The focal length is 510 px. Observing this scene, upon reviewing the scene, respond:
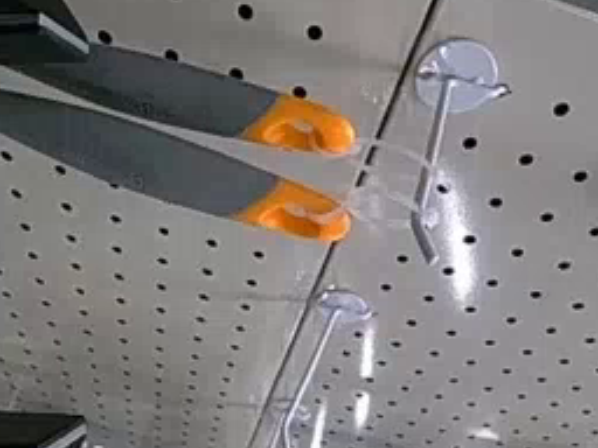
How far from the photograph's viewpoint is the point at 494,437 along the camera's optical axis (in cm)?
44.2

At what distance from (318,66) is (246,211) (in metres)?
0.093

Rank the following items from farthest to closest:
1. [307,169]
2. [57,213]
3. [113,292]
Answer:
[113,292] → [57,213] → [307,169]

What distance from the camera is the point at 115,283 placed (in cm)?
35.3

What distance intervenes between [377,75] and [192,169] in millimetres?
105

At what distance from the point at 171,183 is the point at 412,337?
0.812 ft

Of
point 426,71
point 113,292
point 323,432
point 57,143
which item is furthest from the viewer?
point 323,432

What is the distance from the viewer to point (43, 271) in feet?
1.164

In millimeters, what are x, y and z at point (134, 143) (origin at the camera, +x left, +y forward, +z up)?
(46, 146, 23)

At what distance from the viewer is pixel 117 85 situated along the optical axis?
15.2cm

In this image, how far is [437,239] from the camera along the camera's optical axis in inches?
11.02

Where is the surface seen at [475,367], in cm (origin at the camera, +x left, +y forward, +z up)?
(-13.1, 36.4, -10.6)

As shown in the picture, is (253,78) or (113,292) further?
(113,292)

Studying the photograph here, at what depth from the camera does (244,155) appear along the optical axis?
0.259 meters

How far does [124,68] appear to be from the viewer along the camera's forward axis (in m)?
0.152

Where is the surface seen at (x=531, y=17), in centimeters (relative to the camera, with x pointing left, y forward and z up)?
(-8.9, 19.1, 8.0)

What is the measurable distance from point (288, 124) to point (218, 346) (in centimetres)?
27.5

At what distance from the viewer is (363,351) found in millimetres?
371

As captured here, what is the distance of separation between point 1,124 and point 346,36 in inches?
5.07

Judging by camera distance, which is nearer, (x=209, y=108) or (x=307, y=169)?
(x=209, y=108)

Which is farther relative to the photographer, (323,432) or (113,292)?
(323,432)

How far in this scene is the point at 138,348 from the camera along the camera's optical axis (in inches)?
16.34

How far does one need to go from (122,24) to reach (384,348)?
0.266 meters
